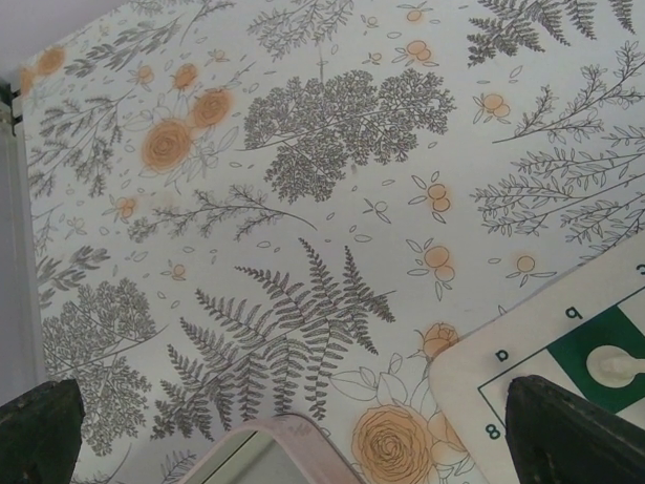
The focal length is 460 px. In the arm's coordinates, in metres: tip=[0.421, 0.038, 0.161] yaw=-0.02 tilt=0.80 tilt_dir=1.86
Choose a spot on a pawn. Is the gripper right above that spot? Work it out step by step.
Pawn: at (613, 366)
Going straight down, the gripper lands at: (381, 395)
Gap right in the image ≈ 0.097 m
Gap up in the image ≈ 0.011 m
Image right, in the arm's axes = (cos(yaw), sin(yaw)) = (cos(-0.02), sin(-0.02)) = (1.000, -0.020)
Image up, in the arm's axes = (-sin(yaw), cos(yaw)) = (0.020, 1.000)
Move = gap right × image right + gap up × image up = 0.097 × (1.000, -0.020) + 0.011 × (0.020, 1.000) = (0.097, 0.009) m
Goal = tip + move = (0.421, 0.038) + (0.097, 0.009) = (0.518, 0.047) m
Length of the move = √(0.097² + 0.009²) = 0.097 m
Lined up (within 0.02 m)? 0.097 ≥ 0.02, so no
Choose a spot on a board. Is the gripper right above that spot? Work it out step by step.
Board: at (594, 311)
Going straight down, the gripper lands at: (381, 395)
Gap right in the image ≈ 0.101 m
Gap up in the image ≈ 0.037 m
Image right, in the arm's axes = (cos(yaw), sin(yaw)) = (cos(-0.02), sin(-0.02)) = (1.000, -0.020)
Image up, in the arm's axes = (-sin(yaw), cos(yaw)) = (0.020, 1.000)
Move = gap right × image right + gap up × image up = 0.101 × (1.000, -0.020) + 0.037 × (0.020, 1.000) = (0.102, 0.035) m
Goal = tip + move = (0.421, 0.038) + (0.102, 0.035) = (0.523, 0.073) m
Length of the move = √(0.102² + 0.035²) = 0.108 m
Lined up (within 0.02 m)? 0.108 ≥ 0.02, so no
